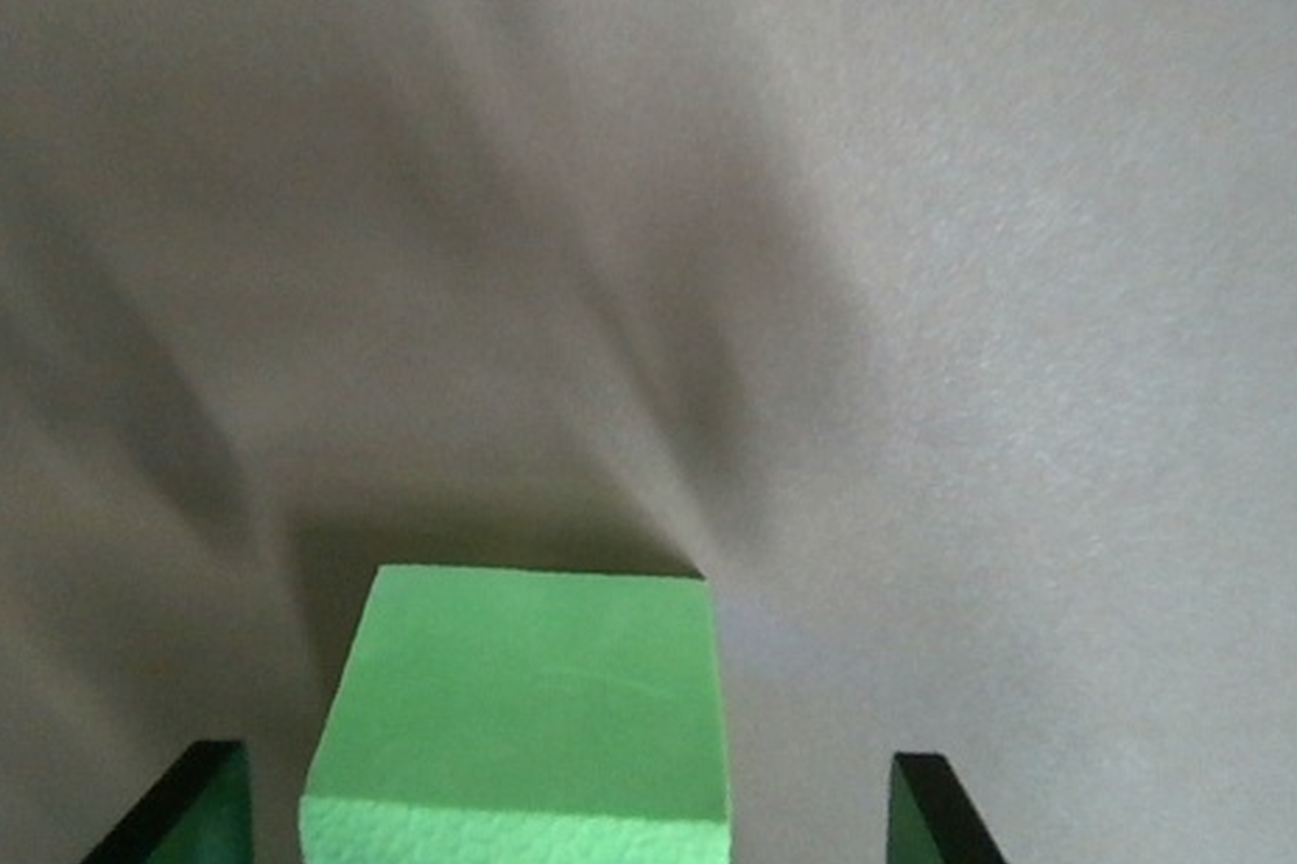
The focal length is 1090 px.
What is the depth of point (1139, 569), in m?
0.193
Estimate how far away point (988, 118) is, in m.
0.162
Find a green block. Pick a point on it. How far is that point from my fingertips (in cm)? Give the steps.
Where the fingertips would meet: pixel (572, 804), depth ≈ 16.4 cm
Green block: pixel (515, 803), depth ≈ 13.8 cm
Forward = object depth - fingertip depth = 13.8 - 16.4 = -2.6 cm
Right of the fingertips ≈ -0.6 cm
Down from the fingertips ≈ -1.0 cm
Distance = √(forward² + right² + down²) = √((-2.6)² + (-0.6)² + (-1.0)²) = 2.8 cm
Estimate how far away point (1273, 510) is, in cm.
18.8
